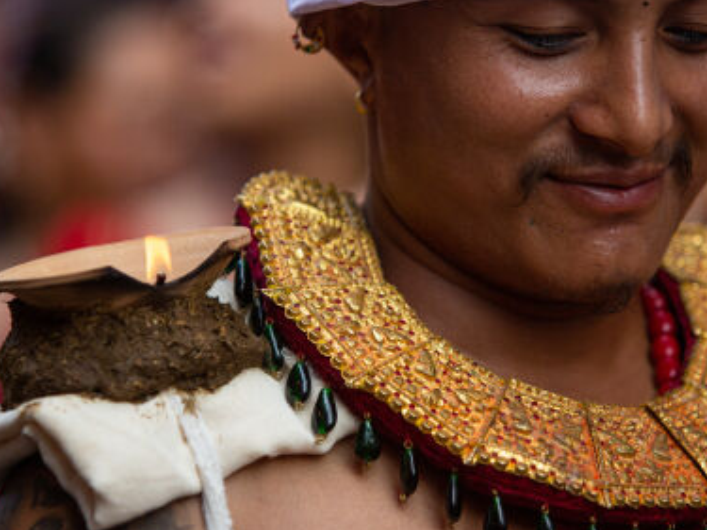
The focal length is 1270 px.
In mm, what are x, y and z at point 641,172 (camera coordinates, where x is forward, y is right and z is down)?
(1765, 404, -130)

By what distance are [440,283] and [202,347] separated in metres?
0.42

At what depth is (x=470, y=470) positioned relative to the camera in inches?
67.4

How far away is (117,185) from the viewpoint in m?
5.56

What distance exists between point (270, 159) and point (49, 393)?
8.57 ft

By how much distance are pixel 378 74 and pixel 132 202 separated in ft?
12.3

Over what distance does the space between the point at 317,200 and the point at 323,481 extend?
48 cm

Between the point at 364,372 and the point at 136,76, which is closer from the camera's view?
the point at 364,372

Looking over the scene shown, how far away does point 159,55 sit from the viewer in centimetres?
564

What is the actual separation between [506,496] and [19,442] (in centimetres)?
65

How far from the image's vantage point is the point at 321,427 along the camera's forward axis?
171cm

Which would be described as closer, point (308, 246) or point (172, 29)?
point (308, 246)

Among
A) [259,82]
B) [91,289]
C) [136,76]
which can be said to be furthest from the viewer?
[136,76]

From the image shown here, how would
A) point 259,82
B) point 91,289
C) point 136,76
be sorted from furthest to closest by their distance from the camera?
point 136,76 > point 259,82 > point 91,289

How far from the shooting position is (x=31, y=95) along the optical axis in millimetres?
5678

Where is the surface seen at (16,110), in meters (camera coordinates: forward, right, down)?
(5.92, -1.55, -0.71)

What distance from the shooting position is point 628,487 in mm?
1762

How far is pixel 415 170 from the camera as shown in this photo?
72.2 inches

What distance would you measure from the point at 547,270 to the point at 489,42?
332 mm

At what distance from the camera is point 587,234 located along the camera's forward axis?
1.78 metres

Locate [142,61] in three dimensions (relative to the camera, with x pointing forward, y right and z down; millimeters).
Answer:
(5587, -921, -889)

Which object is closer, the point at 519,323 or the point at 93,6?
the point at 519,323

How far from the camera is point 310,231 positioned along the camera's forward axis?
191 centimetres
